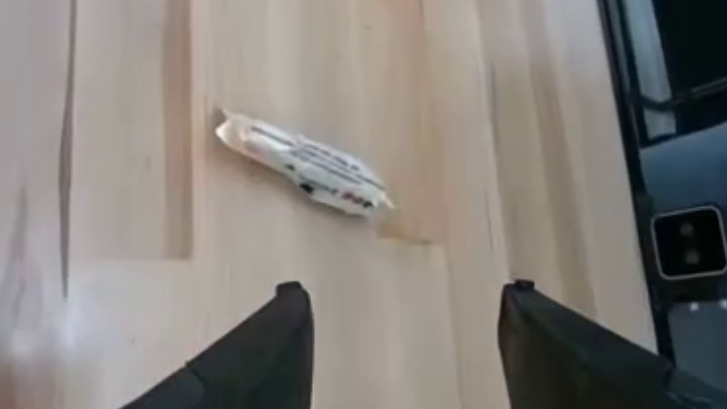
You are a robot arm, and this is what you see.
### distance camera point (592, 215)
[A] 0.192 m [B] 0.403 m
B

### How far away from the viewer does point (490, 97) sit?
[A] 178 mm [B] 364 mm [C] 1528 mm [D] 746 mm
B

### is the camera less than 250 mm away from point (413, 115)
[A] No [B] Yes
A

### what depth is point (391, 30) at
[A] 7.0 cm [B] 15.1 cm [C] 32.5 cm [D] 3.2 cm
C

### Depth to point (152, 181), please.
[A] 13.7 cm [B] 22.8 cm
B

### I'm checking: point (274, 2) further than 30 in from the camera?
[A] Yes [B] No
B

